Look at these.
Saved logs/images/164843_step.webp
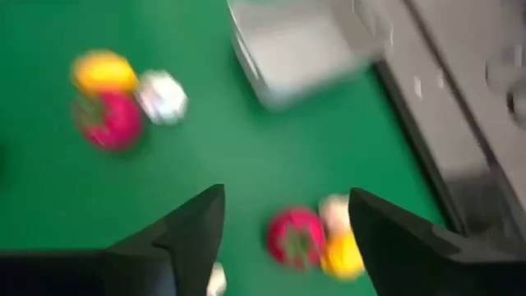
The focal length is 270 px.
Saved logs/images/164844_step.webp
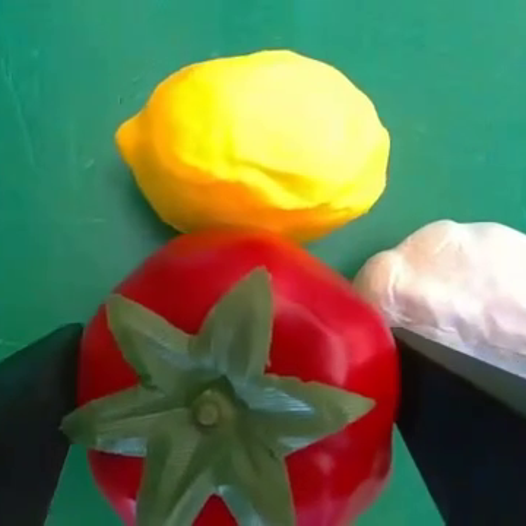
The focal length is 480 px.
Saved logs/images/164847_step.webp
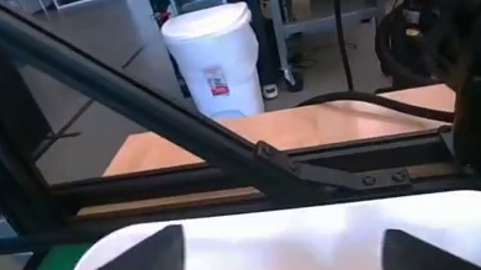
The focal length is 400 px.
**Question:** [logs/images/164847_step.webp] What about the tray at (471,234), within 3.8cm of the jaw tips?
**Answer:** No

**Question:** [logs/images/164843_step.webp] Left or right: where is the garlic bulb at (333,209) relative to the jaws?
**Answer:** right

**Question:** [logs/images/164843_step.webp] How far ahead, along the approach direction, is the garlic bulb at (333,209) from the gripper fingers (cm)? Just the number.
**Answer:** 19.7

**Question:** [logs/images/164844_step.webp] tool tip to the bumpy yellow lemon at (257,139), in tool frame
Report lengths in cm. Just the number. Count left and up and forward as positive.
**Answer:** (-0.4, 4.5, 1.3)

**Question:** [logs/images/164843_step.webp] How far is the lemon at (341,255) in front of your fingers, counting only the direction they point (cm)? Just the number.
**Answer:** 16.3

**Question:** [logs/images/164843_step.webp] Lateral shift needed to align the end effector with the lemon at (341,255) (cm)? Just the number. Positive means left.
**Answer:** -8.3

